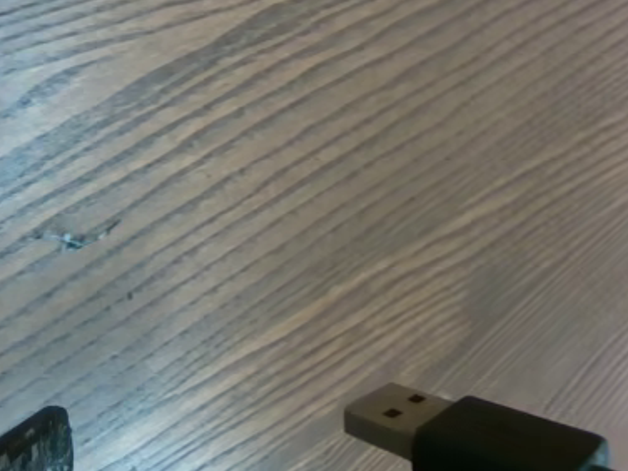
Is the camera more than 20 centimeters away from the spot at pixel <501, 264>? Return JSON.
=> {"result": true}
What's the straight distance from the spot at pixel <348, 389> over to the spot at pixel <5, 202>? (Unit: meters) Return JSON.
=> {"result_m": 0.172}
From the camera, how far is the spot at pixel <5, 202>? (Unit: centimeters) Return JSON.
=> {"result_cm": 15.7}
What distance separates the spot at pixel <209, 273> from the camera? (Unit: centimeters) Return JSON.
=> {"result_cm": 20.5}
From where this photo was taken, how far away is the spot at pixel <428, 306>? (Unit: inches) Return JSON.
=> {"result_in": 11.3}
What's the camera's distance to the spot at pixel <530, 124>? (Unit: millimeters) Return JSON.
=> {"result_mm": 321}
